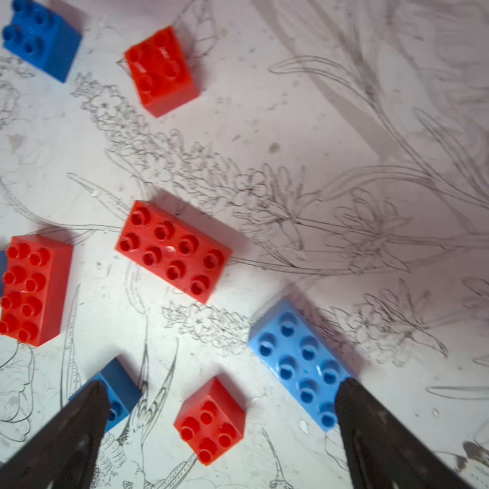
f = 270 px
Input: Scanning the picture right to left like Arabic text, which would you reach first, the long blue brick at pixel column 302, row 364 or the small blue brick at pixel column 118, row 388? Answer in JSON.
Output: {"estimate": "the long blue brick"}
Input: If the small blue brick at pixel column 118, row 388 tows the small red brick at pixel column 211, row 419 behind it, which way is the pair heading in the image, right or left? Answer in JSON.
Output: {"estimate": "left"}
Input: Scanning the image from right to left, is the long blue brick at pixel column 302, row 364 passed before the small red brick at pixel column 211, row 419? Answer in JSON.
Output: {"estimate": "yes"}
